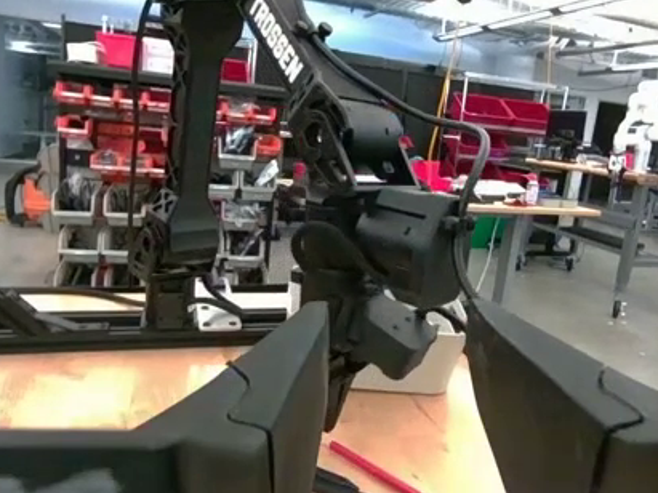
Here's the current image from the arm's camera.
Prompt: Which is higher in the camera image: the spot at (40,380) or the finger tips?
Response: the finger tips

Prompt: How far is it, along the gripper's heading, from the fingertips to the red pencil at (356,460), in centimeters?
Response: 24.2

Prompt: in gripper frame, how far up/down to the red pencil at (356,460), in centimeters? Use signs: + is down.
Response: 27.4

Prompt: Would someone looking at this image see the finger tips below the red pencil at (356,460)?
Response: no

